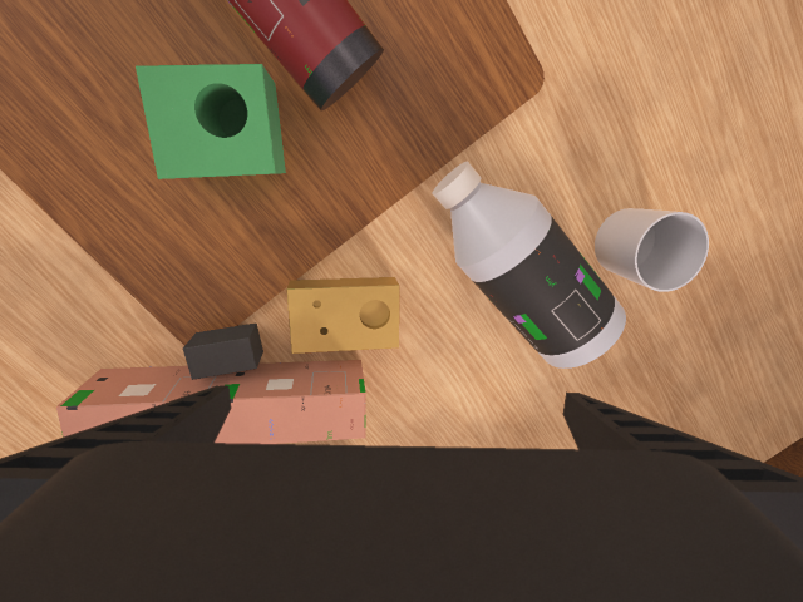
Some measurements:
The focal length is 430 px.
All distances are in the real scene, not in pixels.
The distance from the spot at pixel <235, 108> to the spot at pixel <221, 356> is 16.2cm.
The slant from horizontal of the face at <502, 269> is 30°.
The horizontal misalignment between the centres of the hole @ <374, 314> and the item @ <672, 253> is 20.8cm.
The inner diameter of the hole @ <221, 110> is 2.7cm.
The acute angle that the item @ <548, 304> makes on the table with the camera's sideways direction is 47°.
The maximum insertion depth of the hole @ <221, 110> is 5.2cm.
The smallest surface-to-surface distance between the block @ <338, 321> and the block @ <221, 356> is 2.4cm.
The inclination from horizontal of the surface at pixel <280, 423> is 0°.
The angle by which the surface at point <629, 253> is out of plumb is 0°.
